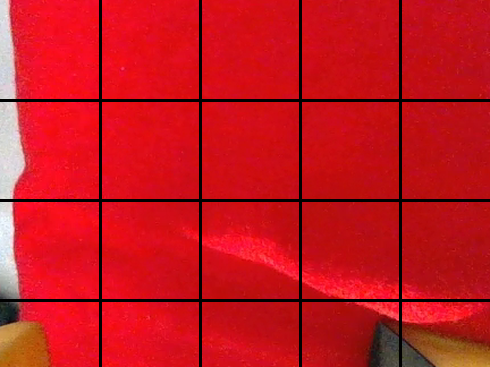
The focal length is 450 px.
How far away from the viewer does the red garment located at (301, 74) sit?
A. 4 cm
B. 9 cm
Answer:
B. 9 cm
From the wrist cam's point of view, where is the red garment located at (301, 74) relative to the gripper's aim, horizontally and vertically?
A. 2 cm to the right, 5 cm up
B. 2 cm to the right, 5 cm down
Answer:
A. 2 cm to the right, 5 cm up
